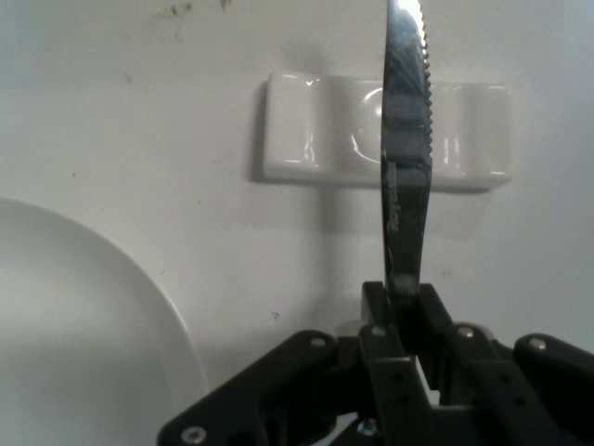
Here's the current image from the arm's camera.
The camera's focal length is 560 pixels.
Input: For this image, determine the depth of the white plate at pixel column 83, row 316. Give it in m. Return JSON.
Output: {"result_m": 0.230}
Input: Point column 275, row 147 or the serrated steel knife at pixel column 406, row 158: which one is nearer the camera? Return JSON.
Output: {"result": "serrated steel knife at pixel column 406, row 158"}
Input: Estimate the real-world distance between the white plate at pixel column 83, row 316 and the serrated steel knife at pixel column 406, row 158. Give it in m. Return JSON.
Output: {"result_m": 0.149}
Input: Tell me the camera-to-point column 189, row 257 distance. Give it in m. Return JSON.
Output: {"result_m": 0.241}
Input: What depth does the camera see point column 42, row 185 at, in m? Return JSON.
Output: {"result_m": 0.237}
